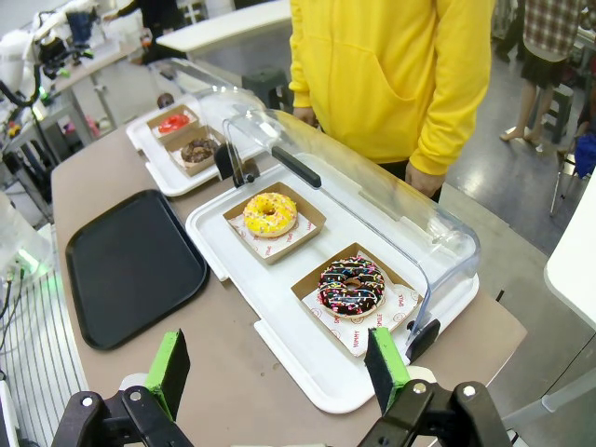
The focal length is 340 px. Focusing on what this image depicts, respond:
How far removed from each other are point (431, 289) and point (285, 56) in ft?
9.369

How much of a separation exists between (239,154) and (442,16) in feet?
1.495

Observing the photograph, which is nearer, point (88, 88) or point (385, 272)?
point (385, 272)

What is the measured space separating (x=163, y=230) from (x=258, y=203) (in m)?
0.210

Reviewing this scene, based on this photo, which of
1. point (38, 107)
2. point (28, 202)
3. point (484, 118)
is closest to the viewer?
point (38, 107)

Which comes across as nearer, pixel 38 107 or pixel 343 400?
pixel 343 400

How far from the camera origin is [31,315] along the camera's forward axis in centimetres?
70.3

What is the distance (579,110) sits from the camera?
2224 mm

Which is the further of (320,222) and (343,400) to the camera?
(320,222)

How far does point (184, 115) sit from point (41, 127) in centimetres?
120.6

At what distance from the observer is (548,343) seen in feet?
3.429

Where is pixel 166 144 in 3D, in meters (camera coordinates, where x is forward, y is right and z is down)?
(0.824, -0.349, -0.225)

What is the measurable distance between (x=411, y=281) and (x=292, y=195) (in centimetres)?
26.5

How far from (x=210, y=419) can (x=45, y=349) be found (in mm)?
574

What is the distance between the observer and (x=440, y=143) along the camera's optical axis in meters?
0.530

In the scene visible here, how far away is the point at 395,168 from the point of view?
71.5 cm

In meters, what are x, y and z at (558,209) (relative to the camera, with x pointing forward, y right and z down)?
(1.535, 1.497, -0.121)

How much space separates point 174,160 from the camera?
771mm

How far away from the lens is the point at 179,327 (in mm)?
494

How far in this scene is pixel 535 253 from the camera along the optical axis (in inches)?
52.56

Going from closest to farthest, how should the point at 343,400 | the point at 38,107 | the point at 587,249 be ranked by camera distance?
the point at 343,400 → the point at 587,249 → the point at 38,107

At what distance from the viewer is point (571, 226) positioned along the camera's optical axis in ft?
1.695

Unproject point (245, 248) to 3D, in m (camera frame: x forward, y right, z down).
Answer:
(0.578, -0.092, 0.031)
